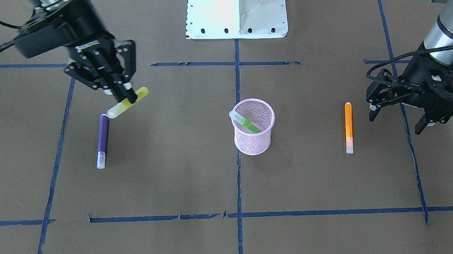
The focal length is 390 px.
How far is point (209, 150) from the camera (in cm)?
89.1
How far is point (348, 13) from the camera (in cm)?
107.7
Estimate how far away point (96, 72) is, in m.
0.64
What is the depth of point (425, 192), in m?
0.88
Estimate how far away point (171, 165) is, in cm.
87.7
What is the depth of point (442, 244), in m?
0.82
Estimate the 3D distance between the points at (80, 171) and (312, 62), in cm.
60.8
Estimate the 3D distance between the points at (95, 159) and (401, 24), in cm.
85.5
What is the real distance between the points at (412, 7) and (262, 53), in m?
0.46
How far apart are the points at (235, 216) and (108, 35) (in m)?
0.42
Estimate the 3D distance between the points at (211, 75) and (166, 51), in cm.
14.3
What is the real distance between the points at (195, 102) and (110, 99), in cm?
20.1
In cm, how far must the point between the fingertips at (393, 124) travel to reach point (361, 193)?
18.8
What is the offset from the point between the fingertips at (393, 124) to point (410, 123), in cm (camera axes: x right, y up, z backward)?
10.9, 2.6, -20.8
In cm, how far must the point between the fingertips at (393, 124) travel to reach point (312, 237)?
27.9
